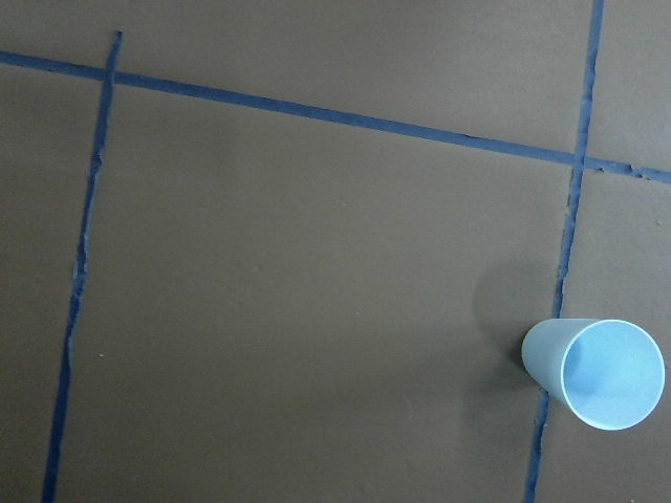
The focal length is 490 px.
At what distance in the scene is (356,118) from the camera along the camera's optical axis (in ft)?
1.352

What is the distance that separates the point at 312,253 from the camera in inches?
16.12

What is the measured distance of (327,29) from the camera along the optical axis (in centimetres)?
41.1

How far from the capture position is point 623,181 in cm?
42.7

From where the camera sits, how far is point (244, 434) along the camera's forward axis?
1.329ft

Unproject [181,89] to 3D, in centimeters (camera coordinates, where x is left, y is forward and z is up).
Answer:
(12.7, 40.3, 13.6)

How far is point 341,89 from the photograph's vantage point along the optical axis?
411mm

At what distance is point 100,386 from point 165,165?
0.620 feet

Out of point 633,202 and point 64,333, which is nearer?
point 64,333

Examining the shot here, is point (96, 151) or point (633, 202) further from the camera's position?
point (633, 202)

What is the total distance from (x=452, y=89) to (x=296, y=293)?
0.719ft

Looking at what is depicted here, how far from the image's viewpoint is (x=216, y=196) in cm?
40.5

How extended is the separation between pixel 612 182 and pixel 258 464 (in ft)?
1.274

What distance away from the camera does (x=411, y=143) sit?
0.415m

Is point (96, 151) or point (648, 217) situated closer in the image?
point (96, 151)

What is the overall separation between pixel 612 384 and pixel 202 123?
1.279ft

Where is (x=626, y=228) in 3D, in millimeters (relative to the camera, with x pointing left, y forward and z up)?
(-254, 427, 22)

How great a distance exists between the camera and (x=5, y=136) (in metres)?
0.394

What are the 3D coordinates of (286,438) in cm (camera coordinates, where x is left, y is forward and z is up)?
(4.1, 40.7, -15.4)

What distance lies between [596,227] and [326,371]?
0.265m

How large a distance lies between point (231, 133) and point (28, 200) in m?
0.172
